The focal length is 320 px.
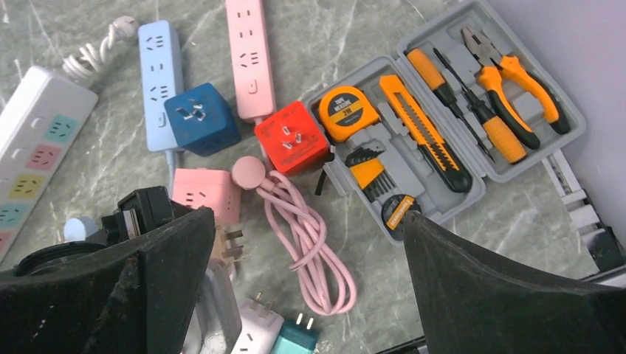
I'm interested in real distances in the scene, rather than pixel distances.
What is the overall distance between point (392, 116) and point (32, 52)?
0.525 meters

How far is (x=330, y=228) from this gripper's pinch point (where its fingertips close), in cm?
23.9

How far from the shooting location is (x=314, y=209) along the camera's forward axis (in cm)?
38.9

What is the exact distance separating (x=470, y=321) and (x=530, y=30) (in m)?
0.410

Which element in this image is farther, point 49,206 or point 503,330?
point 49,206

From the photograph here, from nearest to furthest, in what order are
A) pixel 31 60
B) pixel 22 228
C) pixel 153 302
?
pixel 153 302 < pixel 22 228 < pixel 31 60

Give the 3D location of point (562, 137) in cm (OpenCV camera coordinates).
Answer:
(26.6, -4.1, 34.5)

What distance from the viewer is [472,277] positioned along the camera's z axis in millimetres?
80

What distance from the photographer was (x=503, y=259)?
8.7cm

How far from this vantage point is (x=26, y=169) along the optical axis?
0.393 meters

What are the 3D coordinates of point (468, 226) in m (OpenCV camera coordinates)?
(0.171, 0.058, 0.365)

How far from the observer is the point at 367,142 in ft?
1.228

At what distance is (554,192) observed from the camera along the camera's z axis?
36.1cm

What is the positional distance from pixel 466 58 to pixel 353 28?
0.144 meters

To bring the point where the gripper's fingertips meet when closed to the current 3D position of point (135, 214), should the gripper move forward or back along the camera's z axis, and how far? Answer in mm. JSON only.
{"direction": "forward", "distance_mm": 37}

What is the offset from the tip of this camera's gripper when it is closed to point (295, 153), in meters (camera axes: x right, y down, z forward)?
(-0.019, -0.042, 0.190)

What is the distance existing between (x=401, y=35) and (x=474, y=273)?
0.389m

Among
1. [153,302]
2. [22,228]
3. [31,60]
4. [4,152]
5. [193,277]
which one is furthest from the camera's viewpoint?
[31,60]

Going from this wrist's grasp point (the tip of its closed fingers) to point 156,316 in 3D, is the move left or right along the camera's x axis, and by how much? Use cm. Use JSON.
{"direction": "left", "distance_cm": 4.4}

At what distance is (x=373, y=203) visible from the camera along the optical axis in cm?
36.5

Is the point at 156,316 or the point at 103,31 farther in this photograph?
the point at 103,31

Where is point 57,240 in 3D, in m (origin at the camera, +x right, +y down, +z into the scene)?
(-0.346, 0.086, 0.421)

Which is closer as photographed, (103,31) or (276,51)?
(276,51)

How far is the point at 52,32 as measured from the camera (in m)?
0.466

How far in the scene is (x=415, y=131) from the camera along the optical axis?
0.363 meters

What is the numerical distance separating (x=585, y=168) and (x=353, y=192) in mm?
274

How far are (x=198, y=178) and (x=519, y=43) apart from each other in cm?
39.2
